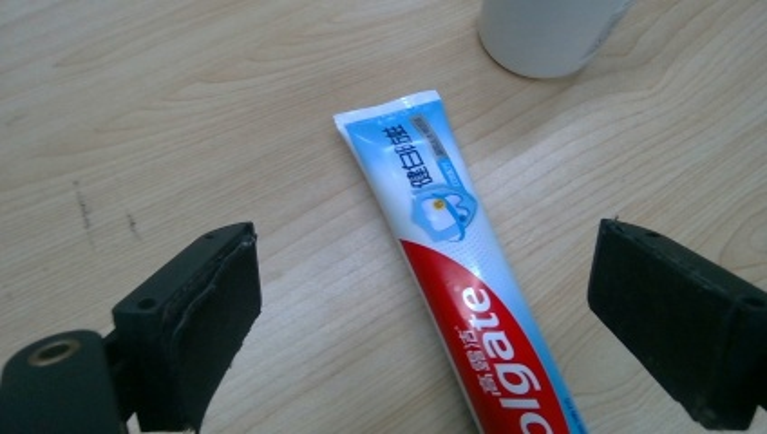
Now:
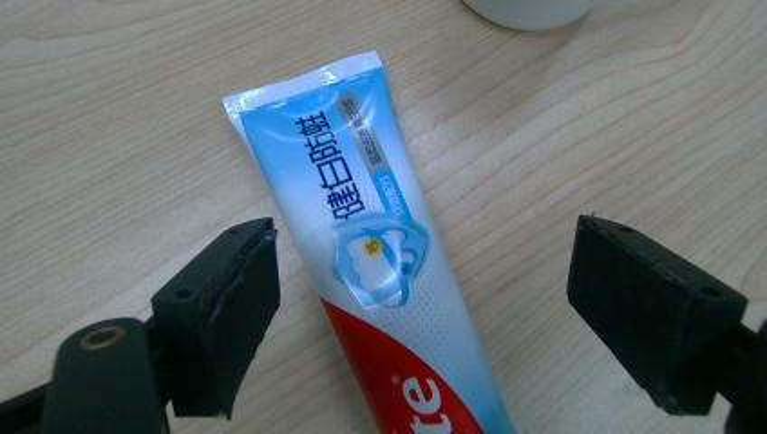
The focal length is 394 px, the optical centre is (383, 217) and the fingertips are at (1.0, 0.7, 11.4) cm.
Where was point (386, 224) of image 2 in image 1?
[448, 191]
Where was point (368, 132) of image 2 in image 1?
[433, 136]
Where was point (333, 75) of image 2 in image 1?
[408, 103]
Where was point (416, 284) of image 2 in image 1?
[470, 229]
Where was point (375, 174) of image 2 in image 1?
[439, 161]
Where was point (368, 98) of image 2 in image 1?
[432, 117]
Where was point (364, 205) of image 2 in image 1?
[432, 179]
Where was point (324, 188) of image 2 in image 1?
[404, 169]
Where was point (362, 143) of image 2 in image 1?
[430, 142]
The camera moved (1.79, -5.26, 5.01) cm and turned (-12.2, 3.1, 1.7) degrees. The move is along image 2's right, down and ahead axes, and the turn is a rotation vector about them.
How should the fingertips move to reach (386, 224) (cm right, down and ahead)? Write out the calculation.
Same point in image 1: (448, 191)
Lens distortion: small
Corrected for the turn = (448, 191) rotated by (12.2, -3.1, -1.7) degrees = (426, 103)
Disparity in y = 103 - 224 = -121 px
Pixels from centre = 103 - 217 = -114 px
Depth = (focal length * move down - pixels from centre * move ahead) / disparity = (394 * (-5.26) - (-114) * 5.01) / (-121) = (-2072.44 - (-571.14)) / (-121) = -1501.3 / (-121) = 12.4 cm
Right of the camera = (x - centre x) * depth / focal length = (386 - 383) * 12.4 / 394 = 0.1 cm
Down from the camera = (y - centre y) * depth / focal length = (224 - 217) * 12.4 / 394 = 0.2 cm
From the fingertips = (right, down, depth) - fingertips = (0.1, 0.2, 12.4) - (1.0, 0.7, 11.4) = (-0.9, -0.5, 1.0) cm
Between the fingers? maybe
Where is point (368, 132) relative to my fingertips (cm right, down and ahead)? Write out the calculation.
Same point in image 1: (433, 136)
Lens distortion: small
Corrected for the turn = (433, 136) rotated by (12.2, -3.1, -1.7) degrees = (410, 43)
Disparity in y = 43 - 132 = -89 px
Pixels from centre = 43 - 217 = -174 px
Depth = (focal length * move down - pixels from centre * move ahead) / disparity = (394 * (-5.26) - (-174) * 5.01) / (-89) = (-2072.44 - (-871.74)) / (-89) = -1200.7 / (-89) = 13.5 cm
Right of the camera = (x - centre x) * depth / focal length = (368 - 383) * 13.5 / 394 = -0.5 cm
Down from the camera = (y - centre y) * depth / focal length = (132 - 217) * 13.5 / 394 = -2.9 cm
From the fingertips = (right, down, depth) - fingertips = (-0.5, -2.9, 13.5) - (1.0, 0.7, 11.4) = (-1.5, -3.6, 2.1) cm
Between the fingers? no
